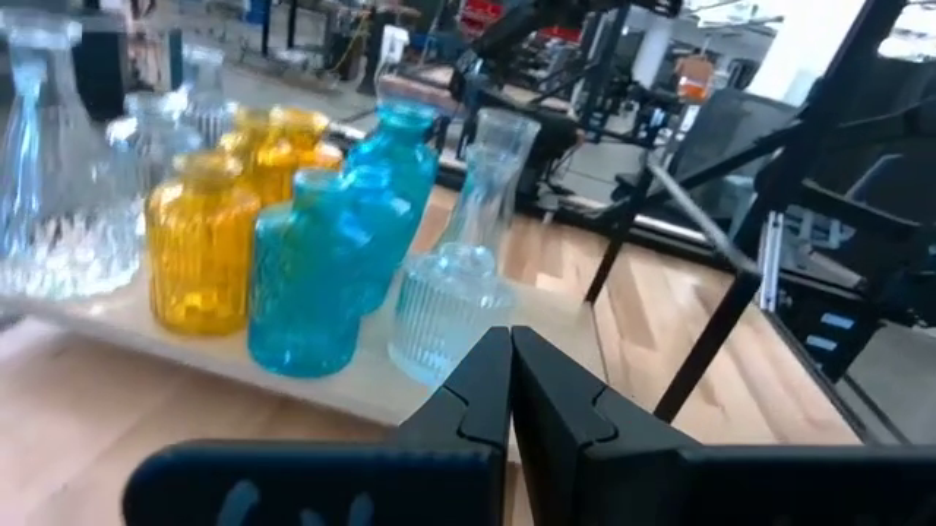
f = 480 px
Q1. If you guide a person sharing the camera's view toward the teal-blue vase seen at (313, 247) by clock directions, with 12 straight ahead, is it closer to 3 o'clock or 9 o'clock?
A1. 9 o'clock

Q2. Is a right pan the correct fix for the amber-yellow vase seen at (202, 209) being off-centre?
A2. No

